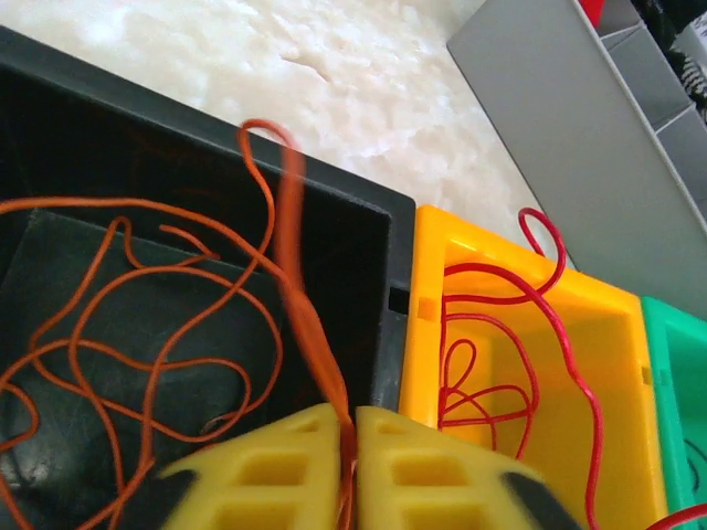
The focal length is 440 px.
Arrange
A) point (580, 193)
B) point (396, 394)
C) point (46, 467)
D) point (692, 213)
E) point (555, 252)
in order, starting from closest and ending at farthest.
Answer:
point (396, 394) → point (46, 467) → point (692, 213) → point (580, 193) → point (555, 252)

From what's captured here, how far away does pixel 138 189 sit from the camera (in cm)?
13.6

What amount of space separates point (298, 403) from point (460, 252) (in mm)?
76

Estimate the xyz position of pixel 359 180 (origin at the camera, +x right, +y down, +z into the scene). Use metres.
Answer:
(0.004, -0.026, 0.129)

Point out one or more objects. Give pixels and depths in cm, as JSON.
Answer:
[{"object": "black bin", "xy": [331, 182], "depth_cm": 12.4}]

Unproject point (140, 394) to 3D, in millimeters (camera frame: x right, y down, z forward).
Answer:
(-73, 45, 153)

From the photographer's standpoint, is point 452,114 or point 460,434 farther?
point 452,114

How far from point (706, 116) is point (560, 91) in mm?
106

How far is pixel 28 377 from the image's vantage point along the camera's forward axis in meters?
0.139

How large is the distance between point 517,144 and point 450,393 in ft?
0.584

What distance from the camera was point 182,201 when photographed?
0.455 ft

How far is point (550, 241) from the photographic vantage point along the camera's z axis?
11.55 inches

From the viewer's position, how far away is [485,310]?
0.190 meters

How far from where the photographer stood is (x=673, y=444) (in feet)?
0.542

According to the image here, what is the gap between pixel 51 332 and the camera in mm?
144

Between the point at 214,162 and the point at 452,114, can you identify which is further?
the point at 452,114

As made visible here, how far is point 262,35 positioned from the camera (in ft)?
0.737
